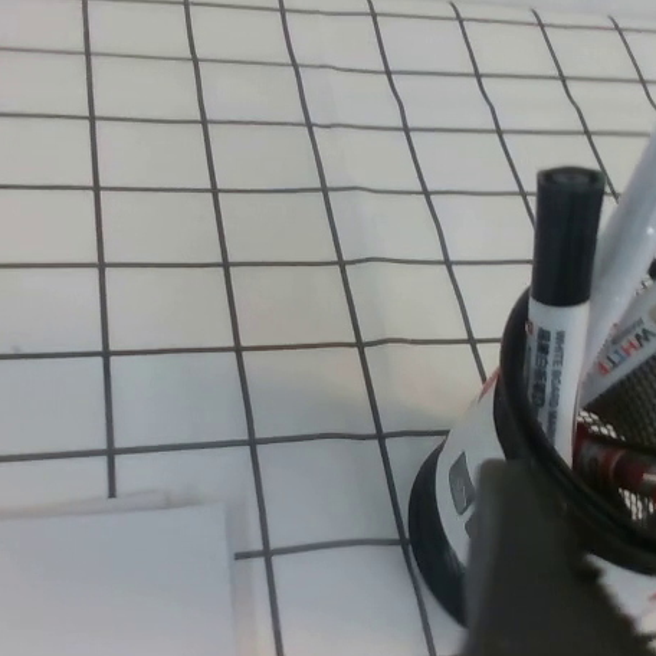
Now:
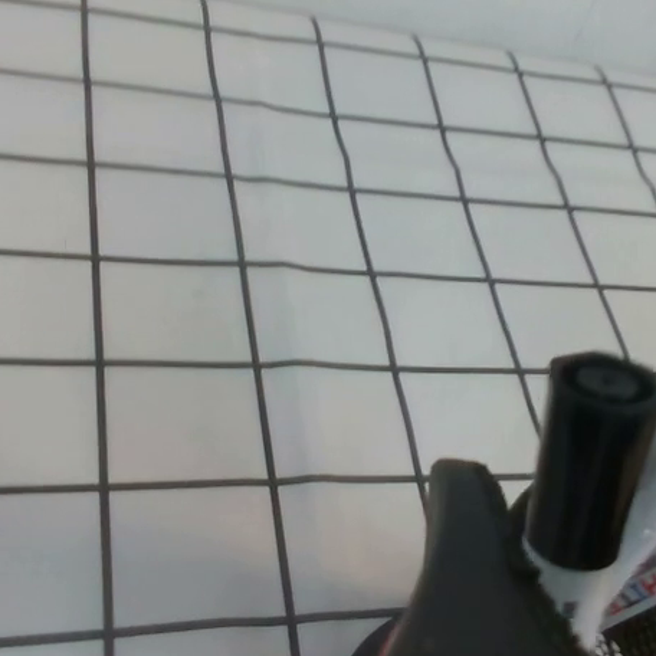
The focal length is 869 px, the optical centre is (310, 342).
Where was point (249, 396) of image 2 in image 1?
[337, 284]
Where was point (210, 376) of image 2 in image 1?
[306, 271]
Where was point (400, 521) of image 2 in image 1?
[459, 369]
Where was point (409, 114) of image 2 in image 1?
[450, 66]
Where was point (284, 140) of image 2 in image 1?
[348, 94]
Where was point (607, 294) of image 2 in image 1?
hidden
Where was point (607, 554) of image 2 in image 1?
[581, 293]
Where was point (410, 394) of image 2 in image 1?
[462, 281]
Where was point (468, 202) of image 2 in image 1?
[502, 133]
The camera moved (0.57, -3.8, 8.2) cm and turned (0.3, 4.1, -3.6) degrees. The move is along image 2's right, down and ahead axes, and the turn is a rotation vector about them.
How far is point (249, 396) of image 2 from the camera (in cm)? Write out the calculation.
In image 1: (337, 284)
Lens distortion: small
Without the rotation = (337, 284) rotated by (-0.3, -4.1, 3.6) degrees = (278, 288)
Parallax in y = 288 - 396 = -108 px
Pixels from centre = 288 - 342 = -54 px
Depth = (focal length * move down - pixels from centre * move ahead) / parallax = (869 * (-3.8) - (-54) * 8.2) / (-108) = (-3302.2 - (-442.8)) / (-108) = -2859.4 / (-108) = 26.5 cm
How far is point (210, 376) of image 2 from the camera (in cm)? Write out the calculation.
In image 1: (306, 271)
Lens distortion: small
Without the rotation = (306, 271) rotated by (-0.3, -4.1, 3.6) degrees = (248, 273)
Parallax in y = 273 - 376 = -103 px
Pixels from centre = 273 - 342 = -69 px
Depth = (focal length * move down - pixels from centre * move ahead) / parallax = (869 * (-3.8) - (-69) * 8.2) / (-103) = (-3302.2 - (-565.8)) / (-103) = -2736.4 / (-103) = 26.6 cm
